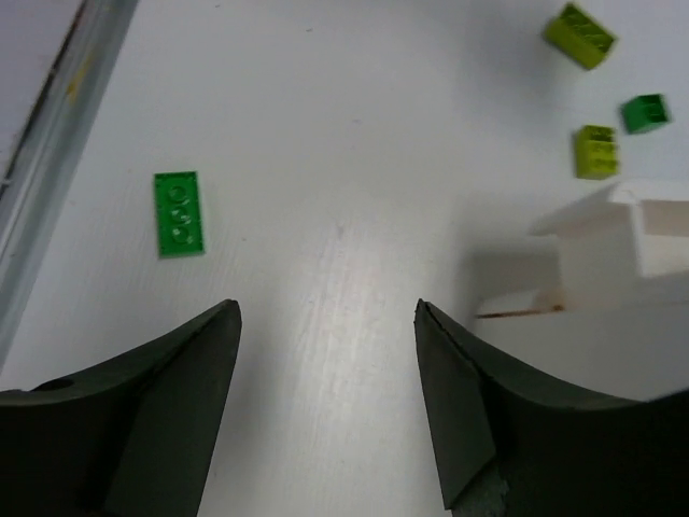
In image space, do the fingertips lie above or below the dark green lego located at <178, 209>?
In the image, the fingertips are below the dark green lego located at <178, 209>.

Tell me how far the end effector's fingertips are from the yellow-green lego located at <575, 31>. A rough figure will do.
44 cm in a straight line.

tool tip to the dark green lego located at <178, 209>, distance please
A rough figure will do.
roughly 22 cm

